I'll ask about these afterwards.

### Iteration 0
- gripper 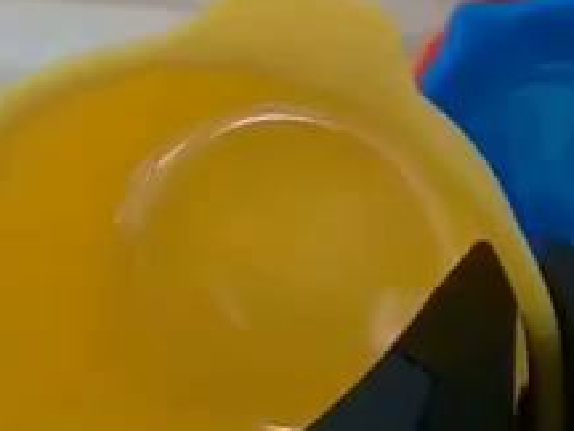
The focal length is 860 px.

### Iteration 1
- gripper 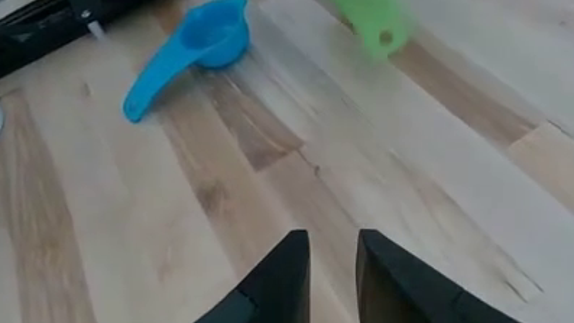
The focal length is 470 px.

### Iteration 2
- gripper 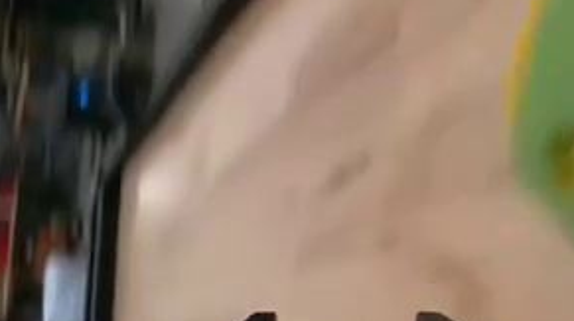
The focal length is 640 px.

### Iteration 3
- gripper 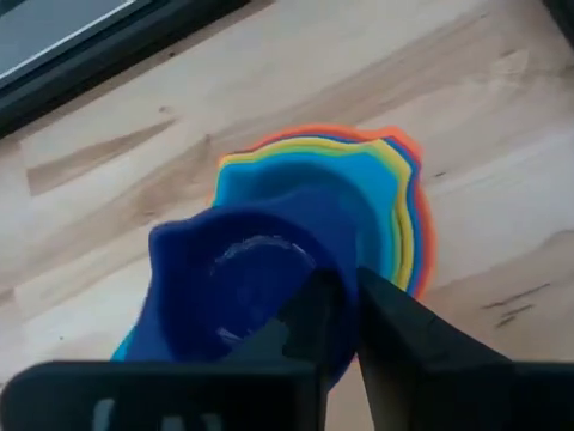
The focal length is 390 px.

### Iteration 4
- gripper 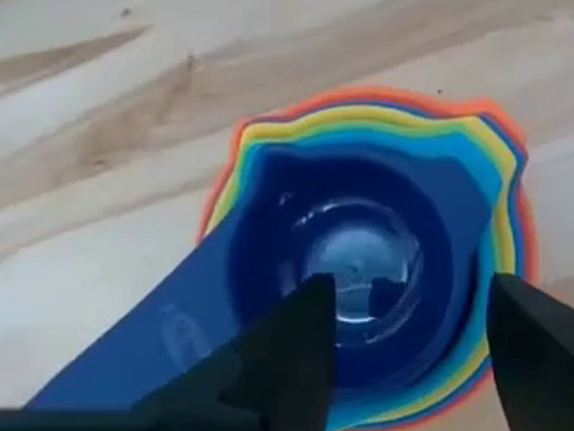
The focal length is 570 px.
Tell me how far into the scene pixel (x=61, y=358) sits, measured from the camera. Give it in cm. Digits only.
22.7
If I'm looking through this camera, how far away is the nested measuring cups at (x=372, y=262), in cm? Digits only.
12.6
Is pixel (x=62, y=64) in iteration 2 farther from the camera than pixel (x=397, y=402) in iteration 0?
yes
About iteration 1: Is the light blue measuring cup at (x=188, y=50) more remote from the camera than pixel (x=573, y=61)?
yes
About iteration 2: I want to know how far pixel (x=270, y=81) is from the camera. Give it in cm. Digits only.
37.5
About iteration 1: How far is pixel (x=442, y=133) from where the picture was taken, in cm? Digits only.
31.0
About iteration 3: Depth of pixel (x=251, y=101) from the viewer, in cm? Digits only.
21.9
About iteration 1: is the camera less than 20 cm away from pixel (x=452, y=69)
no
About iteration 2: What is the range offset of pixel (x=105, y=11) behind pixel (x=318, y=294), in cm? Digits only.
441.3
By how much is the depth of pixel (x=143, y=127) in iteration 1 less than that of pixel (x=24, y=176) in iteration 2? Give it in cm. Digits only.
419.5
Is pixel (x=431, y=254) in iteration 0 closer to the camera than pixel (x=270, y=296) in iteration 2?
yes
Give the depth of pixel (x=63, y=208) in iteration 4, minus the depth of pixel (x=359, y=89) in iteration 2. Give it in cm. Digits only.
-4.5
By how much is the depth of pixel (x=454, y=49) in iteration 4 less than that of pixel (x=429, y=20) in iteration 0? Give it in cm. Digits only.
5.8
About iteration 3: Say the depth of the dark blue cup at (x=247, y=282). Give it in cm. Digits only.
11.0
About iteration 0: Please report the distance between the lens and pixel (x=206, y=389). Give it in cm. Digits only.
14.2
